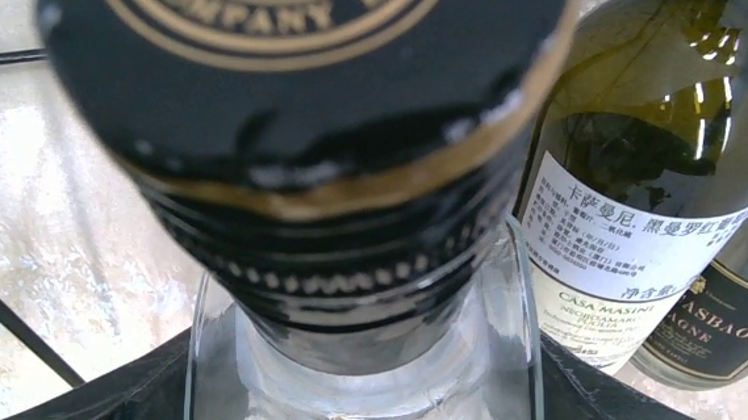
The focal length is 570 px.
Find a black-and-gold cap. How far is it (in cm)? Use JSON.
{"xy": [306, 58], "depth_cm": 4.5}
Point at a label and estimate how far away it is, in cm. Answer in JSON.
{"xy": [728, 320], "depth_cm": 24.1}
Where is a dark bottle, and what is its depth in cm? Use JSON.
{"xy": [667, 133], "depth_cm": 14.5}
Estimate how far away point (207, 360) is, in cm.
10.7
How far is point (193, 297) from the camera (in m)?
0.297
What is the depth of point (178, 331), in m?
0.299
